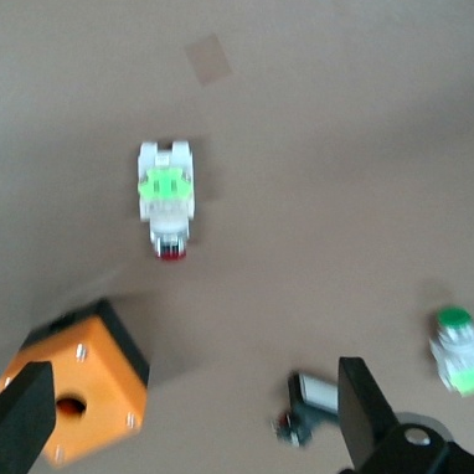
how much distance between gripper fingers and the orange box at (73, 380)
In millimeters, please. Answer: around 195 millimeters
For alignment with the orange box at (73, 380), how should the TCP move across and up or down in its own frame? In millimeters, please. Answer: left 94 millimeters, down 81 millimeters
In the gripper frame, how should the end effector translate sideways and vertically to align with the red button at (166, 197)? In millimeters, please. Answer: left 33 millimeters, up 40 millimeters
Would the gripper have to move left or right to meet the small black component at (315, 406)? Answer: right
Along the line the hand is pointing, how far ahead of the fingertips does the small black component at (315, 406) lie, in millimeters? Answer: around 203 millimeters
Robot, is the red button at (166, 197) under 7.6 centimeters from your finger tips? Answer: no
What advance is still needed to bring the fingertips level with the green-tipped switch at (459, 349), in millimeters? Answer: around 209 millimeters
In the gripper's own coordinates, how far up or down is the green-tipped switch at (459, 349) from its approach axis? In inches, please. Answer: down 3.4 inches
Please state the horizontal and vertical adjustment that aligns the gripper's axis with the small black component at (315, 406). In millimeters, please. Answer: right 78 millimeters, down 129 millimeters
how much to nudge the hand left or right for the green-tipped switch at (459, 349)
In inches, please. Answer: right 7.6 inches
